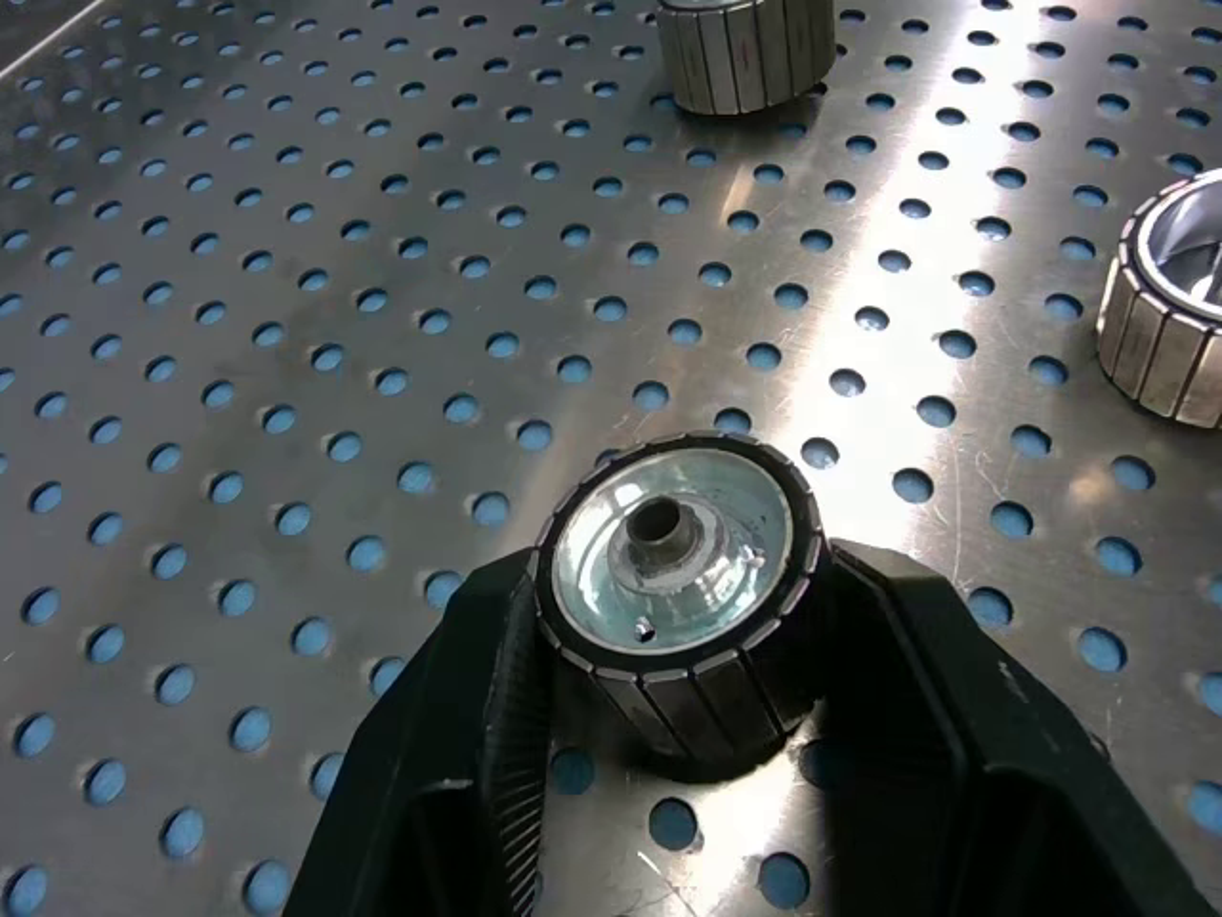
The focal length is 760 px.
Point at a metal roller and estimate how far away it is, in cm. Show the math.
Location: (736, 56)
Edge pixels: (665, 57), (833, 57)
Size in pixels = 833 - 665 = 168 px
Physical size ≈ 3.7 cm
Depth = focal length × physical size / size in pixels = 760 × 3.7 / 168 = 16.7 cm
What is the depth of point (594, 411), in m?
0.136
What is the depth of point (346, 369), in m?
0.148
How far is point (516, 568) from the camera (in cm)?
10.0
